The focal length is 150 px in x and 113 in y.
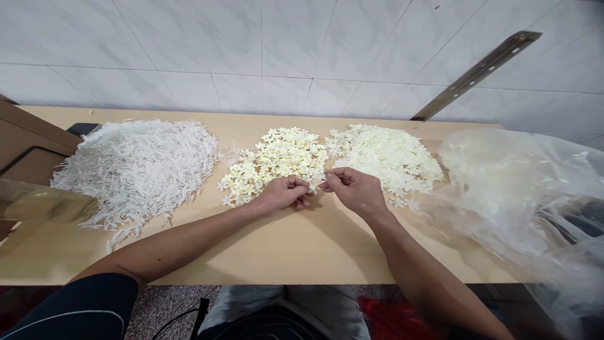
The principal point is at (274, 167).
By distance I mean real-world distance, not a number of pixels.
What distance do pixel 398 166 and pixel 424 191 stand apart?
0.105 metres

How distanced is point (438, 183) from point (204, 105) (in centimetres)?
81.0

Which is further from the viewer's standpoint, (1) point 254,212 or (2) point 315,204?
(2) point 315,204

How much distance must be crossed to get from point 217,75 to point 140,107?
1.219 ft

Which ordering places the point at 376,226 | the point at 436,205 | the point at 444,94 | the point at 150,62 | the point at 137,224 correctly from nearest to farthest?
the point at 376,226
the point at 137,224
the point at 436,205
the point at 150,62
the point at 444,94

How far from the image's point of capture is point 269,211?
10.91 inches

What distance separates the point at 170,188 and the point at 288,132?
384 mm

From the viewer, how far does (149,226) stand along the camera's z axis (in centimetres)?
31.2

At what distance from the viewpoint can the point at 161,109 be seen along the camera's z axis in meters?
0.566

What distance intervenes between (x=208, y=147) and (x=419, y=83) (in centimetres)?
69.2

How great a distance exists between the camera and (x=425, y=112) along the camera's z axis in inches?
22.20

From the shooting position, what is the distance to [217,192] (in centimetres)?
35.8

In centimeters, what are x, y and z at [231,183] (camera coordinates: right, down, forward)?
(-10.7, 5.3, 36.9)

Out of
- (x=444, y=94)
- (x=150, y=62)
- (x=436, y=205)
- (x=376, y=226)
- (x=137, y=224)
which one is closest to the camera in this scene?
(x=376, y=226)

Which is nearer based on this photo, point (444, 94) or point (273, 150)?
point (273, 150)

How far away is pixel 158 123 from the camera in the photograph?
1.489 ft

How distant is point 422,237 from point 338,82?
0.587m

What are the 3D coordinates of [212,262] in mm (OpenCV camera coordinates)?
(-113, 231, 272)

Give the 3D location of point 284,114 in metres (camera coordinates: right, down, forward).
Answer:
(0.040, -0.269, 0.566)

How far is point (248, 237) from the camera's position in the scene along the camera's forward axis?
30.0cm

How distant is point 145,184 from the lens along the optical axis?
1.052 ft

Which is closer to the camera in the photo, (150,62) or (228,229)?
(228,229)

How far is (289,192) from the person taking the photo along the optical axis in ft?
0.930
